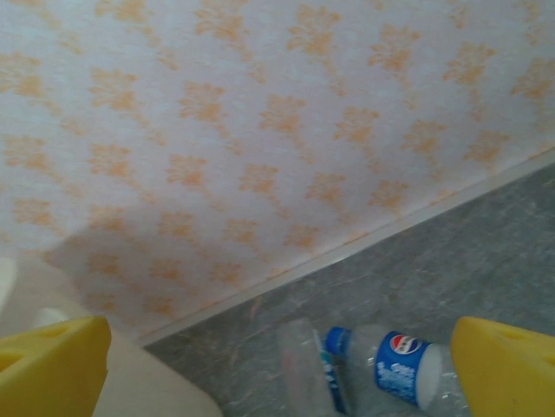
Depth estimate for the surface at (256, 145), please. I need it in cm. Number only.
42.6
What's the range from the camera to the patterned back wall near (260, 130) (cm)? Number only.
41.5
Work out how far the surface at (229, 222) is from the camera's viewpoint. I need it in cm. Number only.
49.7
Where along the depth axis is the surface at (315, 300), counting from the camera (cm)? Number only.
47.6
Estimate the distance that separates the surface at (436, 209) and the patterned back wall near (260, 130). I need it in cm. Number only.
27.3
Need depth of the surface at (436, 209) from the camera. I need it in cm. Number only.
48.0
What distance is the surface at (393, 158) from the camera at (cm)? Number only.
45.5
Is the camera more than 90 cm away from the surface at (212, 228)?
no
